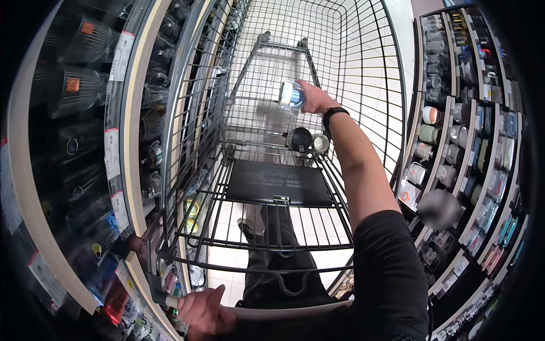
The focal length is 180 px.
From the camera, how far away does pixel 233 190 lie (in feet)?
1.333

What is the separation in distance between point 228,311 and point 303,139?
1.891 feet

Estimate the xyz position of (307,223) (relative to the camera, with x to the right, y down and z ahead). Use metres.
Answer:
(0.382, 0.489, 1.515)

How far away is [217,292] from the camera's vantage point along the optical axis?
0.800 feet

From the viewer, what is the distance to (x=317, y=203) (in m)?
0.405

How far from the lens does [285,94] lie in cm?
51.0

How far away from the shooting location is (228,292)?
72.78 inches

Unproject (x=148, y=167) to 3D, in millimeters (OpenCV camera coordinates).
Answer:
(-360, -8, 456)

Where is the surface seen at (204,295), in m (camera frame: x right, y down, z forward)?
(-0.104, 0.214, 0.232)

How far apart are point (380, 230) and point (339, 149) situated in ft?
0.631

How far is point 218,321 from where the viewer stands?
0.209 metres

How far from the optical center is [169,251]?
24.7 cm

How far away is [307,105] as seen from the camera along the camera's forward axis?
0.484 metres

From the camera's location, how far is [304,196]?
16.52 inches
